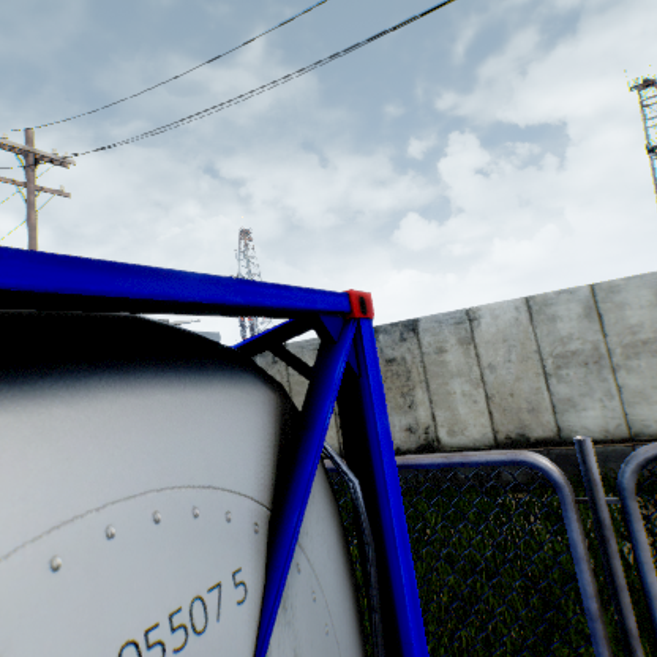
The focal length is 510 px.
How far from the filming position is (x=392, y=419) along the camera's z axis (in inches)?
470

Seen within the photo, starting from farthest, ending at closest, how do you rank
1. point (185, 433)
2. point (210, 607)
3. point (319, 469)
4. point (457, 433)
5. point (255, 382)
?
point (457, 433), point (319, 469), point (255, 382), point (185, 433), point (210, 607)

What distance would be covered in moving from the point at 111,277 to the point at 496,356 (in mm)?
10371

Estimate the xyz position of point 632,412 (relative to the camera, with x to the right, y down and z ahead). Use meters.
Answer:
(5.55, 1.50, 9.61)

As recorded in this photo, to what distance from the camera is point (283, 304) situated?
74.2 inches

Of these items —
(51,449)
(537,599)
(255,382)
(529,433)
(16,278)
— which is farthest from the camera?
(529,433)

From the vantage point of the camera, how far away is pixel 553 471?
237 centimetres

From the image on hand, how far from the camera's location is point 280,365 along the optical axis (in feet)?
44.3

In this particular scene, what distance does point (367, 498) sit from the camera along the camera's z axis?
240 centimetres

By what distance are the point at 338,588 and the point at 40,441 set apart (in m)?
1.41

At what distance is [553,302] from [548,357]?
3.62 ft

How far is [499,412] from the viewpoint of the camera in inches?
424

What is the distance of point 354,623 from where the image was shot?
225 centimetres

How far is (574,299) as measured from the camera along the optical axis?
1002 cm

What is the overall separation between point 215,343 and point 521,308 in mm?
9655

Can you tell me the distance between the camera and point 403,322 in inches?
464

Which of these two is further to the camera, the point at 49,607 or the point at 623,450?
the point at 623,450

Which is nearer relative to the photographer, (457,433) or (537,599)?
(537,599)

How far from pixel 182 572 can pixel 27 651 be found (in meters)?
0.39

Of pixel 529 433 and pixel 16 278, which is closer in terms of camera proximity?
pixel 16 278

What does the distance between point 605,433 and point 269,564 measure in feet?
32.2

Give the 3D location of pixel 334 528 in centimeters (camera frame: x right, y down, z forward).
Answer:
(2, 83, 225)

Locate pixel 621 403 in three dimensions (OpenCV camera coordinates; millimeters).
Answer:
(5402, 1343, 9688)
